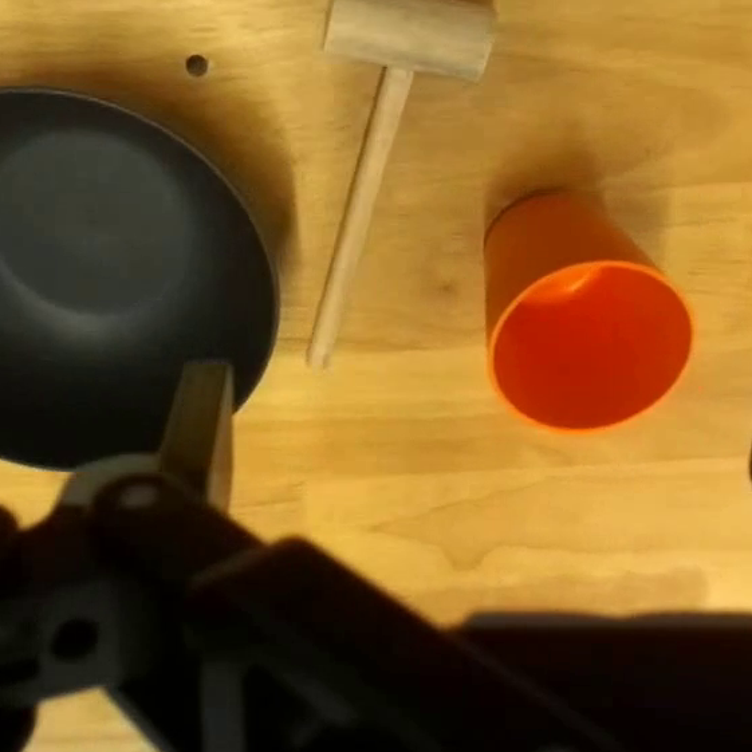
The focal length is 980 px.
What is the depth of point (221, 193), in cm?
41.6
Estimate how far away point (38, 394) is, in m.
0.446
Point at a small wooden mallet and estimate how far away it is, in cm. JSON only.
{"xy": [410, 28], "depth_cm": 37.4}
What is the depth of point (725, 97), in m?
0.419
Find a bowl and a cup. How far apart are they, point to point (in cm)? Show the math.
Bowl: at (85, 221), depth ~ 44.0 cm
Cup: at (591, 345), depth ~ 42.6 cm
Gap in the image plane ~ 22.9 cm
Depth gap = 44.0 - 42.6 = 1.4 cm
Distance = sqrt(gap in the image plane**2 + depth gap**2) = sqrt(22.9**2 + 1.4**2) = 22.9 cm
